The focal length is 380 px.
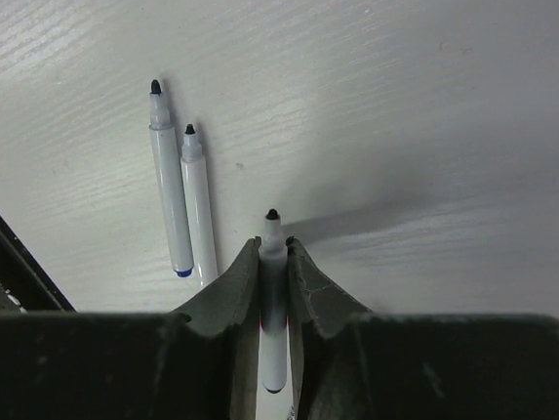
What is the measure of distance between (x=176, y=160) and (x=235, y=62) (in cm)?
4.6

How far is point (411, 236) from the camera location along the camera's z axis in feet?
0.444

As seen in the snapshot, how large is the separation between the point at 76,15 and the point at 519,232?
16.5 cm

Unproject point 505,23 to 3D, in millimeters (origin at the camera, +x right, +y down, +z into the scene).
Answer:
(58, -47, 95)

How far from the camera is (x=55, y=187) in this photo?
0.178 m

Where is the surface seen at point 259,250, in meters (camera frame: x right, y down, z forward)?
(-0.007, 0.013, 0.128)

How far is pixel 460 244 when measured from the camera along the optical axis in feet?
0.431

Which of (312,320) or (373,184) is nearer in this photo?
(312,320)

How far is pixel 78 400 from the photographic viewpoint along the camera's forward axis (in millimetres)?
31

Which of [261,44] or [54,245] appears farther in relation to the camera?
[54,245]

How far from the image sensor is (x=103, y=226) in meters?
0.181

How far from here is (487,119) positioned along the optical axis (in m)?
0.108

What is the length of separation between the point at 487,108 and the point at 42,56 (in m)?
0.155

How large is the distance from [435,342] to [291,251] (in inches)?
3.70

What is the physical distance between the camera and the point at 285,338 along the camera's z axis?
0.462 ft

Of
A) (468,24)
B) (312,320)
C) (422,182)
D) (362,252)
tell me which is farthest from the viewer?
(362,252)

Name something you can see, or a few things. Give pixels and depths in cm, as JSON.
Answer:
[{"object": "pen", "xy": [273, 249], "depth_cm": 12.7}]

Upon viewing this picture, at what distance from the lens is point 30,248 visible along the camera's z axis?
0.692ft
